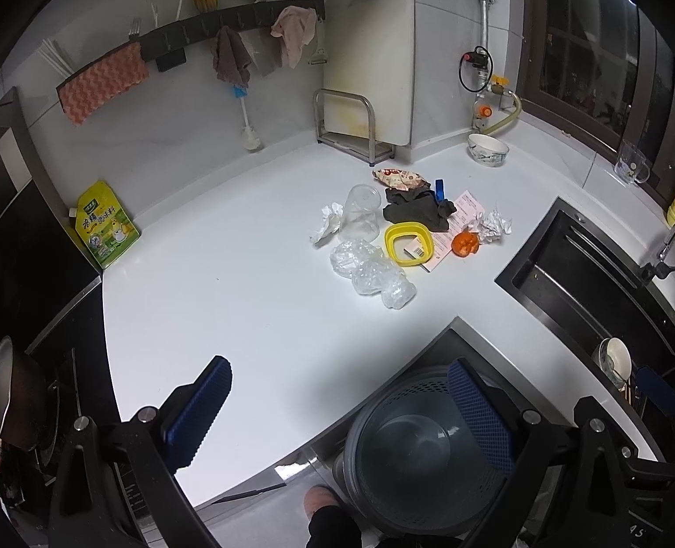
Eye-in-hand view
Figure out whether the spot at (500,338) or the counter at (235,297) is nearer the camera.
The spot at (500,338)
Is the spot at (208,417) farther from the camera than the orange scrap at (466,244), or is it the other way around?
The orange scrap at (466,244)
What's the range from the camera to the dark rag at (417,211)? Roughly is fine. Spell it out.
Forty-two centimetres
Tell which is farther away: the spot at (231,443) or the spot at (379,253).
The spot at (379,253)
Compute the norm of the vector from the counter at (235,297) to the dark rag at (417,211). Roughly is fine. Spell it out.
Thirty-one centimetres
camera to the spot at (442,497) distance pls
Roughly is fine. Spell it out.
Thirty-six centimetres
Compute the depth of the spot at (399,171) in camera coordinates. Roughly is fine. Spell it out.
Fifty-one centimetres
